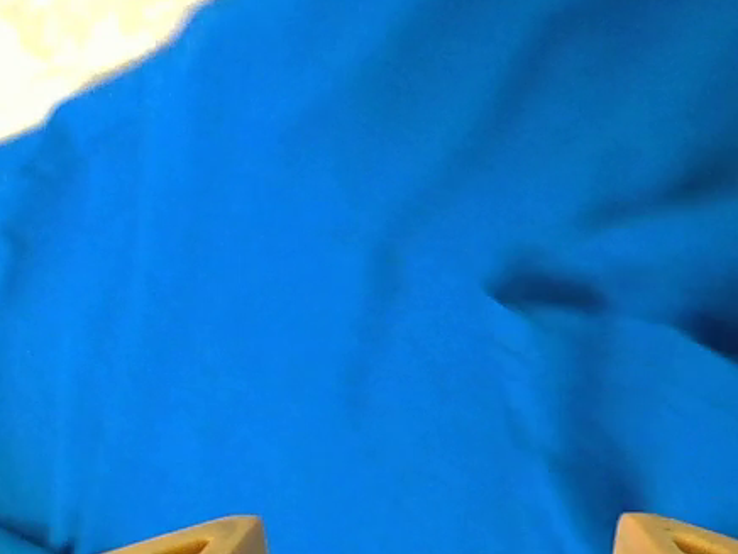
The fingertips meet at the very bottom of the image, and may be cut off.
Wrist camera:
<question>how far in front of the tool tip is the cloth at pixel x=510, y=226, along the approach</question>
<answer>about 11.9cm</answer>
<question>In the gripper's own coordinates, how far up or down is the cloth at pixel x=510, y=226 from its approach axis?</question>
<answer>0.4cm up</answer>
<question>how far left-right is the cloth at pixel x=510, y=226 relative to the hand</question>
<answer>2.0cm right</answer>
